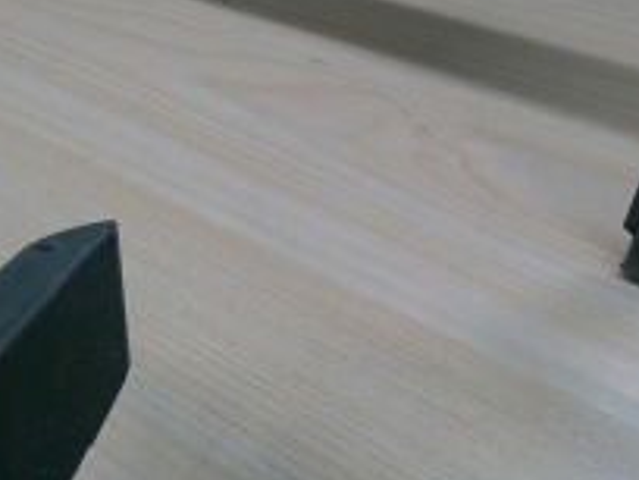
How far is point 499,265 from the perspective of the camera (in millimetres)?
146

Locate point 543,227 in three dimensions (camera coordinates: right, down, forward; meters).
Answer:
(0.051, -0.003, 0.154)

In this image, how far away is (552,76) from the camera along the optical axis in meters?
0.20

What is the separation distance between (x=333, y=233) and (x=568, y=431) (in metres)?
0.06

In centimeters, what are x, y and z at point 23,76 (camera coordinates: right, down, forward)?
(-9.1, -5.0, 21.0)

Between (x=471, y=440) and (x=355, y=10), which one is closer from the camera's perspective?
(x=471, y=440)

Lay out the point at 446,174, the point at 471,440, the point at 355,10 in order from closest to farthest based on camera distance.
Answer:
the point at 471,440, the point at 446,174, the point at 355,10

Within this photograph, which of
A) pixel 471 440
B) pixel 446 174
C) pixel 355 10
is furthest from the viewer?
pixel 355 10

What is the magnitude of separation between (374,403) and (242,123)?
9.4cm

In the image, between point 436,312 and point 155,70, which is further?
point 155,70

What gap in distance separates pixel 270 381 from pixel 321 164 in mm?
66

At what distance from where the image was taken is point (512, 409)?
0.393 feet

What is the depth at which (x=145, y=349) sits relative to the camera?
0.13m

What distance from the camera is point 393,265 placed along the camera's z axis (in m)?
0.15

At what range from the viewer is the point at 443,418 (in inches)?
4.68

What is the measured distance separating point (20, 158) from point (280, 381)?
0.10 metres

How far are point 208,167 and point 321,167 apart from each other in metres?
0.03

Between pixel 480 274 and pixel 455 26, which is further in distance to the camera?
pixel 455 26

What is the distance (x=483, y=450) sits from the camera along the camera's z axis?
4.50 inches

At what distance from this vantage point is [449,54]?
0.701ft

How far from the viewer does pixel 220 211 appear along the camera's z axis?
6.28 inches

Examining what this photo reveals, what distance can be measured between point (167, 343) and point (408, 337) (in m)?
0.05

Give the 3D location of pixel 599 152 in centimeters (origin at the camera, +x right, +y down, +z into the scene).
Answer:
(7.3, -2.3, 17.5)
